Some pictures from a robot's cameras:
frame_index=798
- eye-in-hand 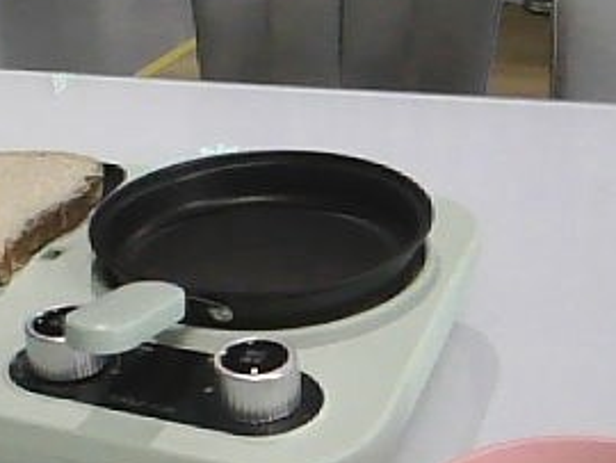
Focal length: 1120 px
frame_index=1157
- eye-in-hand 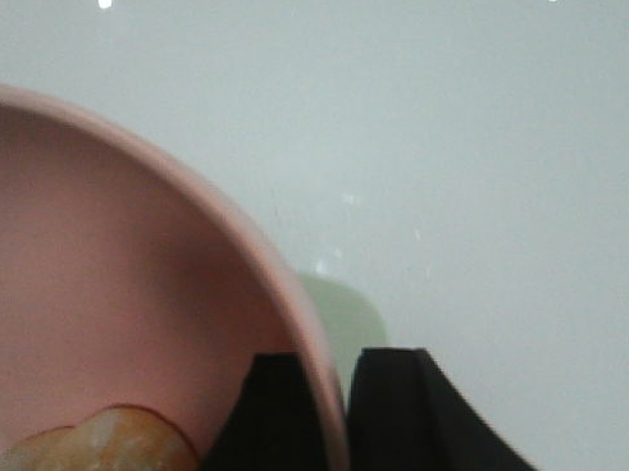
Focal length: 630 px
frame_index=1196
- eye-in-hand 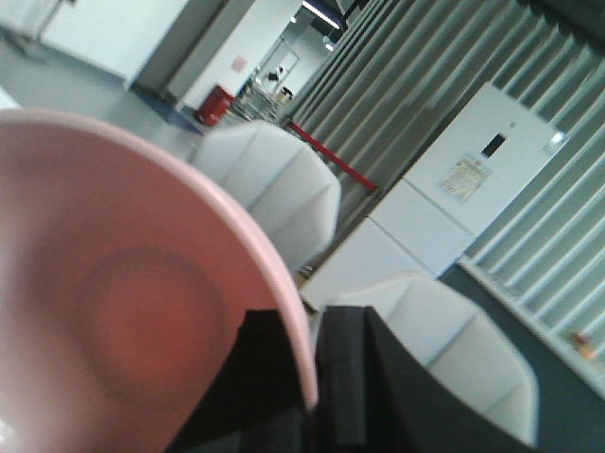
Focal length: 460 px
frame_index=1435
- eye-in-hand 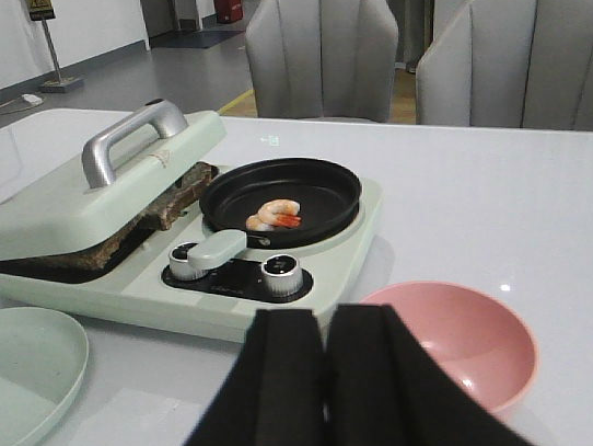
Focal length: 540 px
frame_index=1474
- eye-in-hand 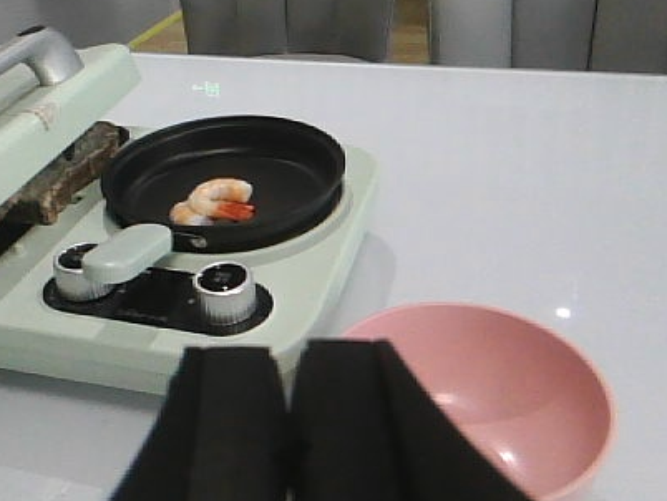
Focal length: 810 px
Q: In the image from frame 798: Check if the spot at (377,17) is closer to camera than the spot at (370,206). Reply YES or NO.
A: NO
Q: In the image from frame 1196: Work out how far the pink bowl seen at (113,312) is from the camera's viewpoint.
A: 15.7 cm
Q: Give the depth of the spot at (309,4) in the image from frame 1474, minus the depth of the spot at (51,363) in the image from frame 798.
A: 134.3 cm
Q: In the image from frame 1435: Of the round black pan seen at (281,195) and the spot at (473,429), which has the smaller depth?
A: the spot at (473,429)
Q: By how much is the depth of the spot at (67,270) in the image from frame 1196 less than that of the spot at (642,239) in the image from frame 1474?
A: 44.5 cm
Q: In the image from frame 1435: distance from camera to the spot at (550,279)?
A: 51.5 cm
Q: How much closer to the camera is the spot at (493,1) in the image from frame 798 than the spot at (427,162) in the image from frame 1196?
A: 118.8 cm
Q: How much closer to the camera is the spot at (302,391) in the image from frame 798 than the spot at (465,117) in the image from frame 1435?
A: 83.7 cm
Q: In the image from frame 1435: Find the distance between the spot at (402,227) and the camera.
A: 61.5 cm
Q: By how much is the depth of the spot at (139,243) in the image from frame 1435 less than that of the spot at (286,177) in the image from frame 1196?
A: 97.5 cm
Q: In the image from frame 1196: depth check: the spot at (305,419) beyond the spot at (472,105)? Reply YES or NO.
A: NO
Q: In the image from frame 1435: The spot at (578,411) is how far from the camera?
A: 38.4 cm
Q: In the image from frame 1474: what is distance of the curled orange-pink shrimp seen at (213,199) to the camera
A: 52.1 cm
